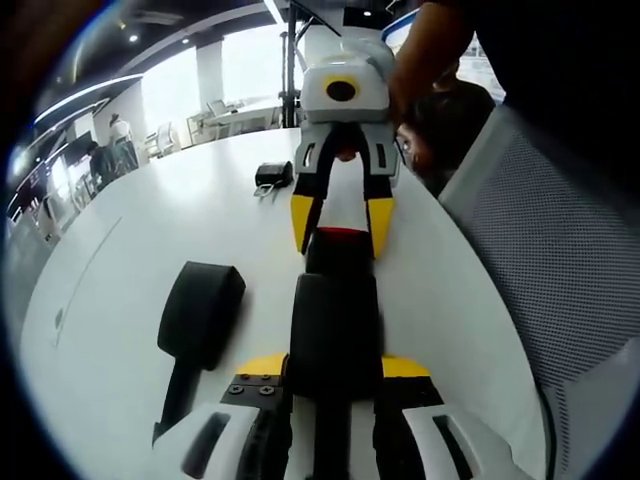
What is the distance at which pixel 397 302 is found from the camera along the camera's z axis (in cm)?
15.1

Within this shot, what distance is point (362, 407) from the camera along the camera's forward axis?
99 millimetres

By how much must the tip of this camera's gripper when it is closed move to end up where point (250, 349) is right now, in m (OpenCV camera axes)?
(-0.055, 0.004, 0.008)

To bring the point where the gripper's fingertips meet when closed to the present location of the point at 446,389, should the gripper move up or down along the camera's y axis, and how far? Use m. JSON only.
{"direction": "down", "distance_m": 0.029}

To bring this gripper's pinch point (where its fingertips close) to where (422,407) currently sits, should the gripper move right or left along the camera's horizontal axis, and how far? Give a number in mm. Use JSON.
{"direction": "right", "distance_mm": 29}

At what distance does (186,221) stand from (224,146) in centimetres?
38.6

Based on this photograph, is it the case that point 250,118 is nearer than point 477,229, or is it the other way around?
point 477,229

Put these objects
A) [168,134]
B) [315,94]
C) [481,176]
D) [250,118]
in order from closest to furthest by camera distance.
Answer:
[315,94]
[481,176]
[250,118]
[168,134]

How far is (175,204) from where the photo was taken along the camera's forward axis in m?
0.260

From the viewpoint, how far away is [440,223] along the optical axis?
225 mm

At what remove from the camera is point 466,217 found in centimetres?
23.1

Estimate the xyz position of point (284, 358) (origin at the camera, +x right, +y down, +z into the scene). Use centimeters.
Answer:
(-2.3, 5.3, 9.7)

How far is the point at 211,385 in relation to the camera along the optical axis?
0.335 feet

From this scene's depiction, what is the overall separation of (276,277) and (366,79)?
7.23 inches

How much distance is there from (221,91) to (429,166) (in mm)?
4867

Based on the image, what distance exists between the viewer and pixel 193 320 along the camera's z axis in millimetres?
107

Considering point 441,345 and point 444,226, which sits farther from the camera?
point 444,226

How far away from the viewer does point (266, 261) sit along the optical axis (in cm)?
17.9

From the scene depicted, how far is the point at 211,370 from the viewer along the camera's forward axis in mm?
108

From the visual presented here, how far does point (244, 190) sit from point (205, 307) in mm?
208

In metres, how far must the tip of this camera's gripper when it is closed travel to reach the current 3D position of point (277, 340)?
0.040

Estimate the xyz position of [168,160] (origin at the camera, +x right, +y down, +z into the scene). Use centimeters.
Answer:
(-51.4, -30.3, 48.5)

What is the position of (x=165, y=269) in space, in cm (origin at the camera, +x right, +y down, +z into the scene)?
(-16.6, 1.5, 16.9)

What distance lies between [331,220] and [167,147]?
5.286 m

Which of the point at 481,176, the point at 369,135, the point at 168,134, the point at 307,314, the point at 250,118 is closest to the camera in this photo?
the point at 307,314

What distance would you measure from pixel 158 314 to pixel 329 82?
9.60 inches

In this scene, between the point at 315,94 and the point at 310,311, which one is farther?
the point at 315,94
